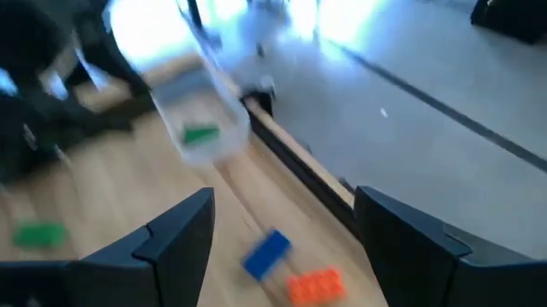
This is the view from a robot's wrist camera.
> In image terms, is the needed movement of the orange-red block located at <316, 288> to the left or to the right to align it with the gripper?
Left.
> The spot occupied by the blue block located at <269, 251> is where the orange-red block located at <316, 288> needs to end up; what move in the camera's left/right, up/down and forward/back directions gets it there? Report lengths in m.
Left by 0.054 metres, up by 0.031 metres, forward by 0.034 metres.
